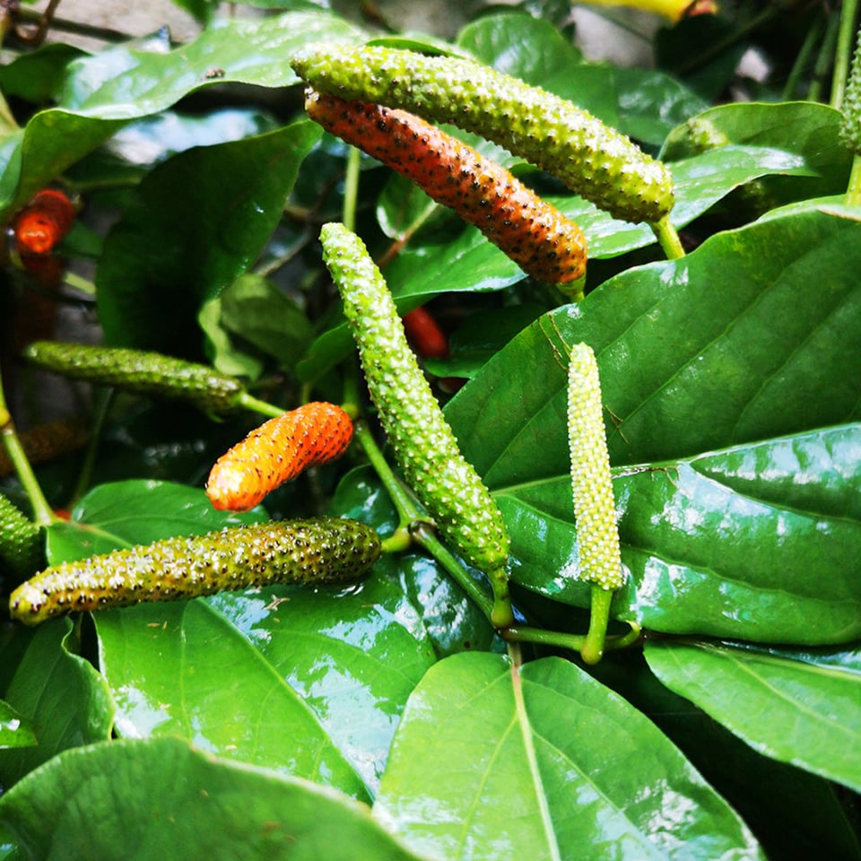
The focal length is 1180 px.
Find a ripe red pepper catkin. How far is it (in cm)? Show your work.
Pixel: (461, 184)
Endpoints: (310, 90), (585, 265)
Apparent span = √((585 - 310)² + (265 - 90)²) = 326 px
True span ≈ 4.6 cm
Distance = focal length · true span / apparent span = 1180 · 4.6 / 326 = 16.7 cm
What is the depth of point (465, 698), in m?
0.160
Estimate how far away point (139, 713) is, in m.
0.158
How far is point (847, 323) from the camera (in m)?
0.151
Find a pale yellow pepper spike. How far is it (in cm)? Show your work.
Pixel: (591, 474)
Endpoints: (578, 343), (604, 587)
Apparent span = √((604 - 578)² + (587 - 343)²) = 245 px
True span ≈ 3.2 cm
Distance = focal length · true span / apparent span = 1180 · 3.2 / 245 = 15.4 cm
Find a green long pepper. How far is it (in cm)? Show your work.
Pixel: (417, 417)
Endpoints: (327, 227), (510, 621)
Apparent span = √((510 - 327)² + (621 - 227)²) = 434 px
True span ≈ 6.0 cm
Distance = focal length · true span / apparent span = 1180 · 6.0 / 434 = 16.3 cm
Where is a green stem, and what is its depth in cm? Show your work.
Pixel: (568, 639)
Endpoints: (500, 635), (636, 640)
Apparent span = √((636 - 500)² + (640 - 635)²) = 136 px
True span ≈ 2.0 cm
Distance = focal length · true span / apparent span = 1180 · 2.0 / 136 = 17.4 cm
